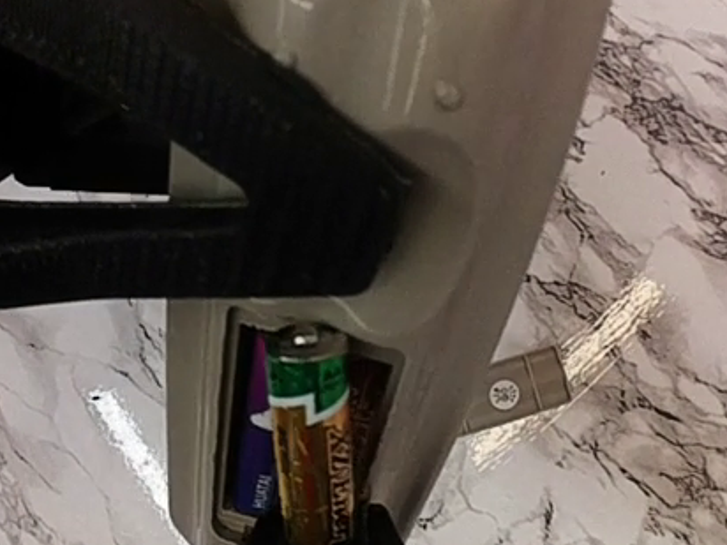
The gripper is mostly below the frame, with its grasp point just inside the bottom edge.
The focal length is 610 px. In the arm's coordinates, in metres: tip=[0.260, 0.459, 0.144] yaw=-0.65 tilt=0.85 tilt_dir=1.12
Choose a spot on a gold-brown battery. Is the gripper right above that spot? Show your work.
Gold-brown battery: pixel (318, 480)
Where the gripper would land: (320, 532)
Gap right in the picture ≈ 0.003 m
Gap up in the picture ≈ 0.009 m
Picture right, in the arm's axes = (cos(yaw), sin(yaw)) = (cos(-0.65), sin(-0.65)) = (0.796, -0.605)
Picture up, in the arm's axes = (-sin(yaw), cos(yaw)) = (0.605, 0.796)
Move = gap right × picture right + gap up × picture up = 0.003 × (0.796, -0.605) + 0.009 × (0.605, 0.796) = (0.008, 0.005) m
New position = tip + move = (0.260, 0.459) + (0.008, 0.005) = (0.268, 0.464) m
Distance to move = √(0.008² + 0.005²) = 0.009 m
Lined up (within 0.02 m)? 0.009 < 0.02, so yes
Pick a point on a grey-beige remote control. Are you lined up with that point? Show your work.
Grey-beige remote control: pixel (463, 74)
Where the gripper would land: (320, 532)
Gap right in the picture ≈ 0.026 m
Gap up in the picture ≈ 0.049 m
Picture right, in the arm's axes = (cos(yaw), sin(yaw)) = (cos(-0.65), sin(-0.65)) = (0.796, -0.605)
Picture up, in the arm's axes = (-sin(yaw), cos(yaw)) = (0.605, 0.796)
Move = gap right × picture right + gap up × picture up = 0.026 × (0.796, -0.605) + 0.049 × (0.605, 0.796) = (0.050, 0.023) m
New position = tip + move = (0.260, 0.459) + (0.050, 0.023) = (0.310, 0.482) m
Distance to move = √(0.050² + 0.023²) = 0.055 m
Lined up (within 0.02 m)? 0.055 ≥ 0.02, so no
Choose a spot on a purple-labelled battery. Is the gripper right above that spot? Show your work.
Purple-labelled battery: pixel (247, 454)
Where the gripper would land: (320, 532)
Gap right in the picture ≈ -0.010 m
Gap up in the picture ≈ 0.014 m
Picture right, in the arm's axes = (cos(yaw), sin(yaw)) = (cos(-0.65), sin(-0.65)) = (0.796, -0.605)
Picture up, in the arm's axes = (-sin(yaw), cos(yaw)) = (0.605, 0.796)
Move = gap right × picture right + gap up × picture up = -0.010 × (0.796, -0.605) + 0.014 × (0.605, 0.796) = (0.001, 0.017) m
New position = tip + move = (0.260, 0.459) + (0.001, 0.017) = (0.261, 0.476) m
Distance to move = √(0.001² + 0.017²) = 0.017 m
Lined up (within 0.02 m)? 0.017 < 0.02, so yes
